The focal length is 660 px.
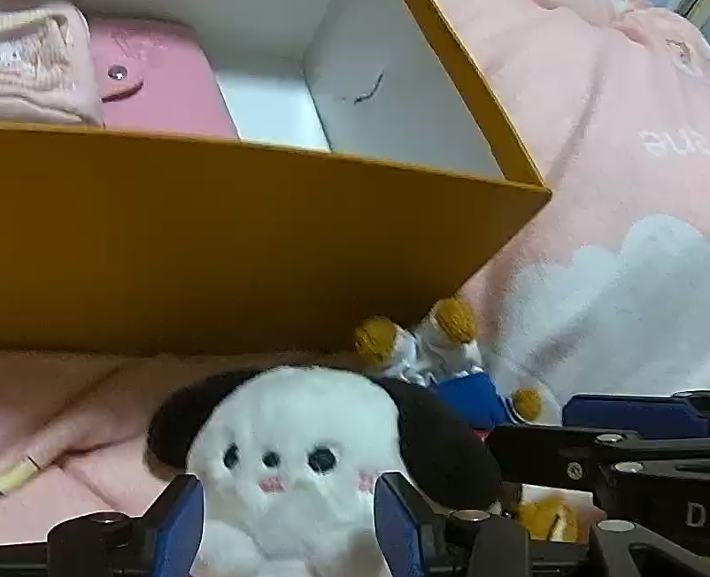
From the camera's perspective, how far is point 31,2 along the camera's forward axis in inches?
12.01

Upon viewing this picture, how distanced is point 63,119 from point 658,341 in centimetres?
27.6

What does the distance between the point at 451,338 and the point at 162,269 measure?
107 millimetres

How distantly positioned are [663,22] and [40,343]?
95.9 centimetres

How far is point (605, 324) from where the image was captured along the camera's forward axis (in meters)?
0.271

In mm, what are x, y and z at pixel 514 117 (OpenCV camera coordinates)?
(82, -87, 323)

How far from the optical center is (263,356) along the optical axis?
0.274 metres

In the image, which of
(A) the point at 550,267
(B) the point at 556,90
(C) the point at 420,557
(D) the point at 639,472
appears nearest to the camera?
(C) the point at 420,557

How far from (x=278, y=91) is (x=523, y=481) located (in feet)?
0.928

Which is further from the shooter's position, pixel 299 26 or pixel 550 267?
pixel 299 26

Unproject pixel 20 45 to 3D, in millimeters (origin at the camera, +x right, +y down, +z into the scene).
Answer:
(-158, -120, 274)

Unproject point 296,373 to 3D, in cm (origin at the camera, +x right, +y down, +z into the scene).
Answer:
(-1.8, 2.6, 20.4)

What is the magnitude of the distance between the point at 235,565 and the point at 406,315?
0.471 feet

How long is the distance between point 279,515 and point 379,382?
54 mm

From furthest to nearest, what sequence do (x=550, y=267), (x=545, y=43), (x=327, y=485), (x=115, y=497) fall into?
(x=545, y=43) → (x=550, y=267) → (x=115, y=497) → (x=327, y=485)

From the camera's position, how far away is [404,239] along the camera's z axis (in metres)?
0.237

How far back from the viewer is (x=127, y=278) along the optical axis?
0.207 metres

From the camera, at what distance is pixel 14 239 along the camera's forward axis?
17.5 cm

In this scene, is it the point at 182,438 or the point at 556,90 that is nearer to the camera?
the point at 182,438

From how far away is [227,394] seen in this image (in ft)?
0.677

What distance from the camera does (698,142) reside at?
1.009ft

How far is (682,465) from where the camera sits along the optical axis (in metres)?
0.141

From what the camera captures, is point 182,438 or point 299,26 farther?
point 299,26
